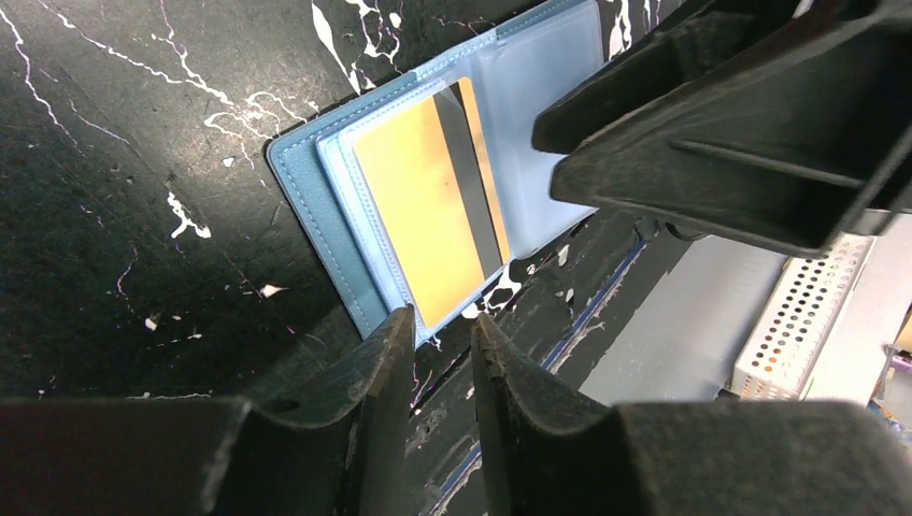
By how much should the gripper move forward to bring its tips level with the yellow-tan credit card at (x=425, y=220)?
1.8 in along the approach axis.
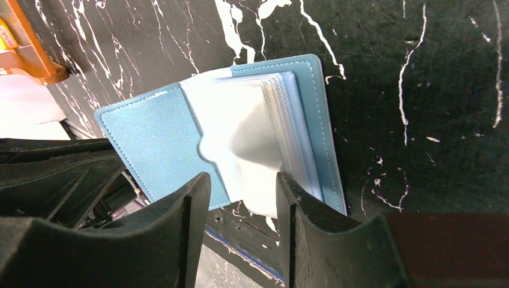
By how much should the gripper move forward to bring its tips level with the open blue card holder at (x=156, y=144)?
1.3 in along the approach axis.
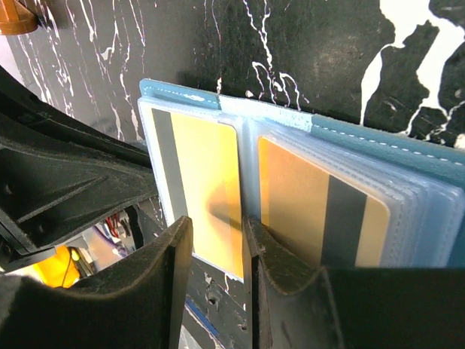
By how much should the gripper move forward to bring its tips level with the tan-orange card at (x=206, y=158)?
0.8 in along the approach axis.
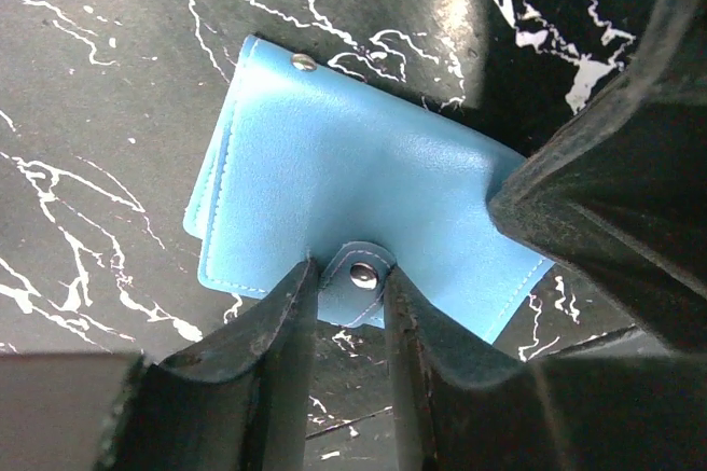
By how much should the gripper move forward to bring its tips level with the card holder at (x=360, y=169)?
0.4 in along the approach axis.
